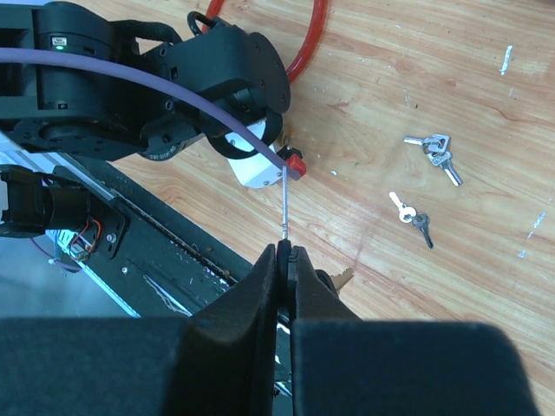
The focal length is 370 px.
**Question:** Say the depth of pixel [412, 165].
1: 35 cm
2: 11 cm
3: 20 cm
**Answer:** 1: 35 cm

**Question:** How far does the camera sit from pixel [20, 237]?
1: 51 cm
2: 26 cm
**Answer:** 1: 51 cm

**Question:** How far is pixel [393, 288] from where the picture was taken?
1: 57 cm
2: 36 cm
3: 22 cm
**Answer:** 2: 36 cm

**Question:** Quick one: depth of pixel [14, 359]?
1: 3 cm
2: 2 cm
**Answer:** 1: 3 cm

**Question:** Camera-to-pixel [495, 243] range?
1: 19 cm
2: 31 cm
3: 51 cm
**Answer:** 2: 31 cm

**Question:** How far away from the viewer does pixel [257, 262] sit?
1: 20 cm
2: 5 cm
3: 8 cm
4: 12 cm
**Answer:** 4: 12 cm

